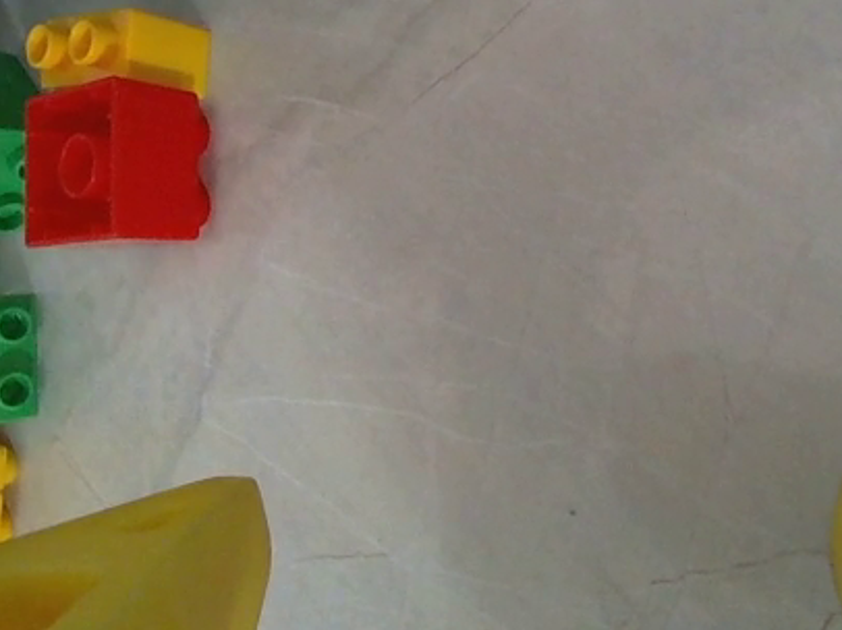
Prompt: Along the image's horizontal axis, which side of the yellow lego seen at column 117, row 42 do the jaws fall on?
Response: Right

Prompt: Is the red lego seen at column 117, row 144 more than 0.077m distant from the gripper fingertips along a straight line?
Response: Yep

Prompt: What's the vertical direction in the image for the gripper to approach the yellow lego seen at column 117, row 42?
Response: Up

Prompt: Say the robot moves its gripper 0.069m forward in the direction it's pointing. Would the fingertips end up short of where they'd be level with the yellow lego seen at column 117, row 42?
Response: Yep

